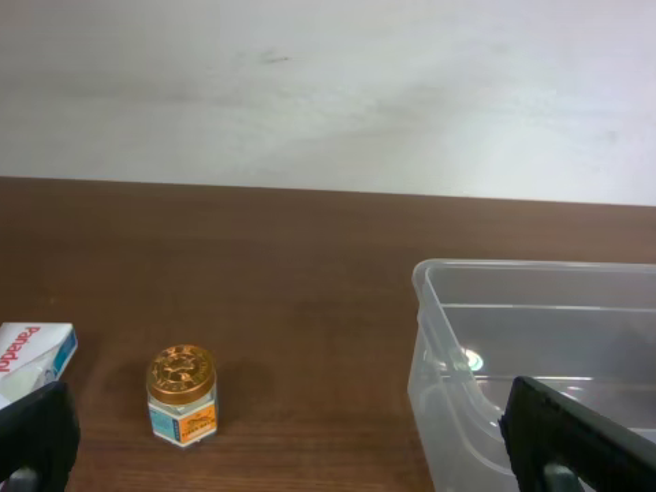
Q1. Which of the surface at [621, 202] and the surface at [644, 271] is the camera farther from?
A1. The surface at [621, 202]

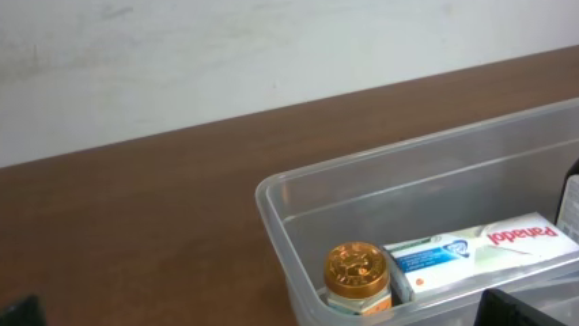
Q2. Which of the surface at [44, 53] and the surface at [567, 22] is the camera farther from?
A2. The surface at [567, 22]

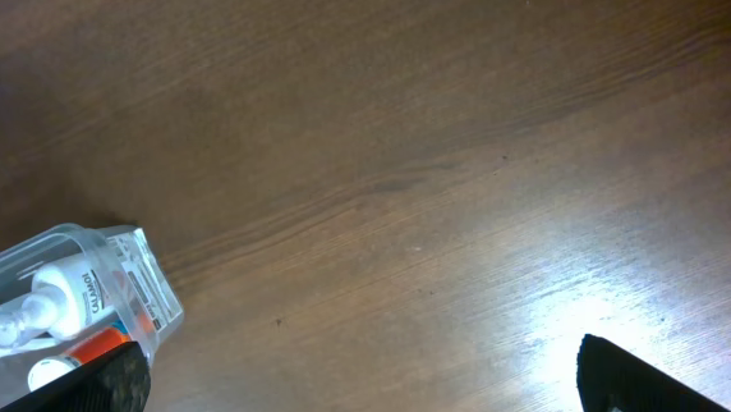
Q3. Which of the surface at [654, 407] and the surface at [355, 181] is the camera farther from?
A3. The surface at [355, 181]

